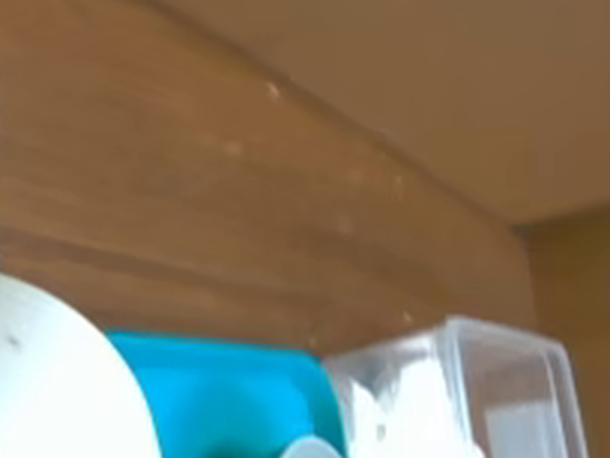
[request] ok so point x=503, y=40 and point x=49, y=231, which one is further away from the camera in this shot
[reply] Point x=503, y=40
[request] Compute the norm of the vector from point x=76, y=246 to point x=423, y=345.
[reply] 27.2 centimeters
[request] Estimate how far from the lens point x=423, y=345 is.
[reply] 63.9 centimeters
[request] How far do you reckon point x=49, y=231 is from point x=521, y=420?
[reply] 55.5 centimeters
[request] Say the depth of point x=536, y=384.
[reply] 86.6 centimeters
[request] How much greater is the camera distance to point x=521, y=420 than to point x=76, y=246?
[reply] 41.7 centimeters
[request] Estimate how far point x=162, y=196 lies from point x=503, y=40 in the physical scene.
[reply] 28.3 centimeters
